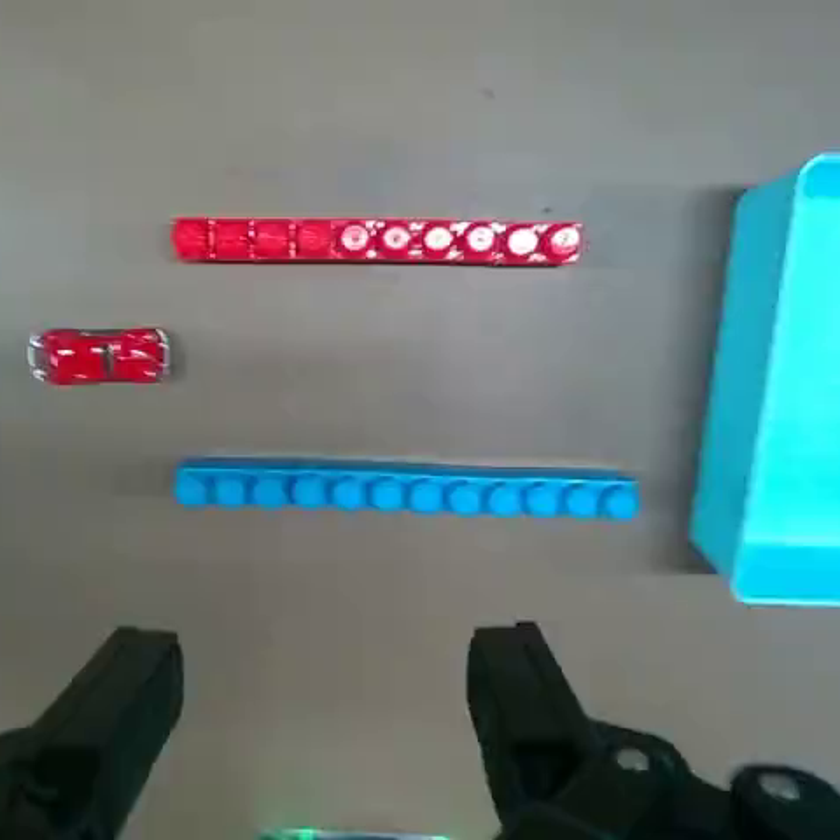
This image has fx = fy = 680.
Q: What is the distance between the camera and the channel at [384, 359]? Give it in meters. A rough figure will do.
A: ~0.57 meters
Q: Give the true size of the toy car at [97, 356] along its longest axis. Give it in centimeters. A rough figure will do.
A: ~12 centimeters
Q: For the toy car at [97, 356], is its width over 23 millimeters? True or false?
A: true
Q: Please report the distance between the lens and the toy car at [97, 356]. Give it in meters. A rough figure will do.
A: ~0.54 meters
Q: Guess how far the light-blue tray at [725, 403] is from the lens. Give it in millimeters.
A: ~540 millimeters
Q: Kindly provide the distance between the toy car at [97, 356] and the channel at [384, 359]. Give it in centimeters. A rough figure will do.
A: ~23 centimeters
